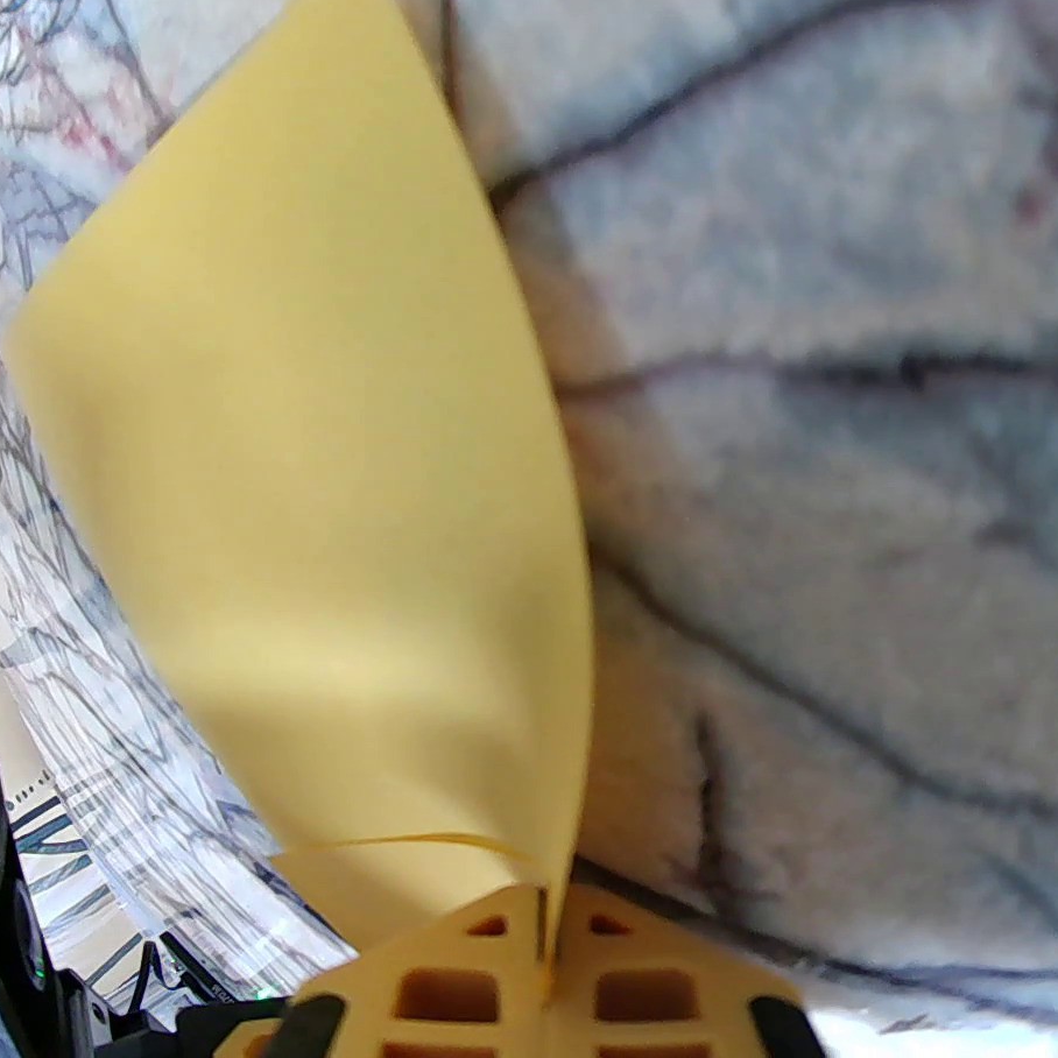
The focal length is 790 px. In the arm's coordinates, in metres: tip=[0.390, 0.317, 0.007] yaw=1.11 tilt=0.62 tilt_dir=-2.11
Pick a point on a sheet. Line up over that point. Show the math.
Sheet: at (310, 470)
Spot straight below the gripper: (572, 857)
Gap right in the image: about -0.042 m
Gap up in the image: about 0.042 m
Image right, in the arm's axes = (cos(yaw), sin(yaw)) = (cos(1.11), sin(1.11)) = (0.445, 0.896)
Image up, in the arm's axes = (-sin(yaw), cos(yaw)) = (-0.896, 0.445)
Move = gap right * image right + gap up * image up = -0.042 * (0.445, 0.896) + 0.042 * (-0.896, 0.445) = (-0.056, -0.019) m
Goal = tip + move = (0.390, 0.317) + (-0.056, -0.019) = (0.334, 0.298) m
Distance to move = sqrt((-0.056)^2 + (-0.019)^2) = 0.059 m
Lined up to begin with (within 0.02 m)? 0.059 >= 0.02, so no
